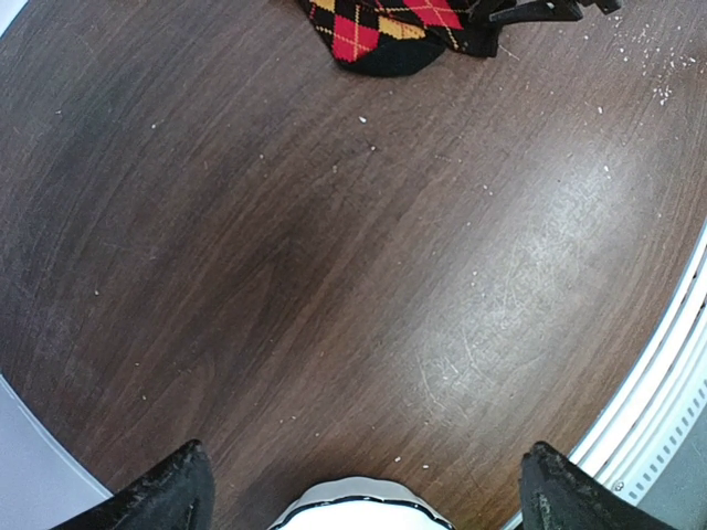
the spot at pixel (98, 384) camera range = 0.232 meters
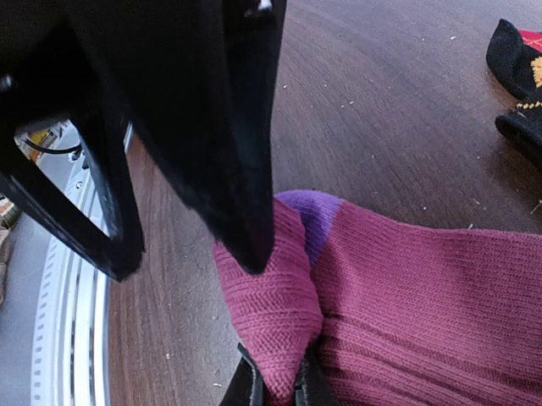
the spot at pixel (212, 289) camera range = 0.133 meters
